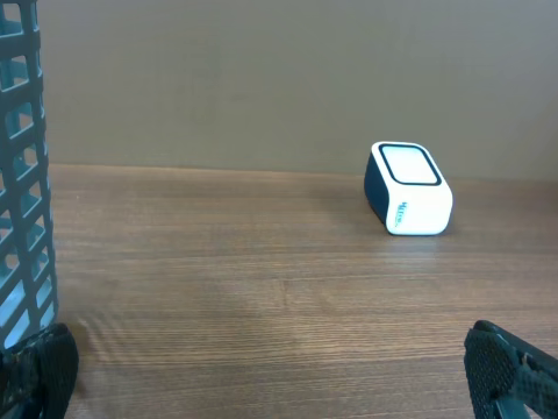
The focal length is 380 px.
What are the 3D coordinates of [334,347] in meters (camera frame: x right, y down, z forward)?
(0.047, 0.117, 0.321)

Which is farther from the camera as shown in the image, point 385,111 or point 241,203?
point 385,111

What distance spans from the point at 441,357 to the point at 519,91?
20.25 inches

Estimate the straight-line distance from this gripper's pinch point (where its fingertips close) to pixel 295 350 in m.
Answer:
0.233

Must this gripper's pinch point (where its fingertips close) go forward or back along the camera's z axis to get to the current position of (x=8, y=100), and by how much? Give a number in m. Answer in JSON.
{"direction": "forward", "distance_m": 0.083}

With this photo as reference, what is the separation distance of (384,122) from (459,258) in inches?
10.48

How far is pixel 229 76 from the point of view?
0.559 meters

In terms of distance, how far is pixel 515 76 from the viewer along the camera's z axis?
61.3cm

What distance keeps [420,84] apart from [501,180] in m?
0.265

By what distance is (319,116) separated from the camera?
60.7 cm

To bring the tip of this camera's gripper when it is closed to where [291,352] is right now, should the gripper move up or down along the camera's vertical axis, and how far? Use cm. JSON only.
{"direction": "down", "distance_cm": 8.3}

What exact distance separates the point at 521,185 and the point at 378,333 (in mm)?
528

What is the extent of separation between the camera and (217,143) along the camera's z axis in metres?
0.609

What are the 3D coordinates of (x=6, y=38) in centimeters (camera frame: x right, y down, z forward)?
(-12.4, -7.8, 16.9)

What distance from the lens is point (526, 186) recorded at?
69.4cm

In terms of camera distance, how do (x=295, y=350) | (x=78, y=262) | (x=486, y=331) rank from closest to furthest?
(x=486, y=331) < (x=295, y=350) < (x=78, y=262)

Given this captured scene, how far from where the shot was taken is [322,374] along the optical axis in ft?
0.970

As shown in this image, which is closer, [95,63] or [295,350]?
[295,350]

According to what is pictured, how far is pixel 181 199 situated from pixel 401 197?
0.291 m

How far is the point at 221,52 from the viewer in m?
0.541

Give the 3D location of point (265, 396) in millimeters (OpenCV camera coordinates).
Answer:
(-10, 136, 273)

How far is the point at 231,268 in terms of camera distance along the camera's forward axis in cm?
39.9

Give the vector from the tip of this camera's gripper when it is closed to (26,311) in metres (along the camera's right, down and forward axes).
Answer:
(-0.152, 0.028, 0.131)

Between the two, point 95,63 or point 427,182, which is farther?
point 95,63

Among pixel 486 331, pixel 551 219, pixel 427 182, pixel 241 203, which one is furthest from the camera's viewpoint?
pixel 551 219

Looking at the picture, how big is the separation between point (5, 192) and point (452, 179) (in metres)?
0.673

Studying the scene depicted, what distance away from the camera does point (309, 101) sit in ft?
1.946
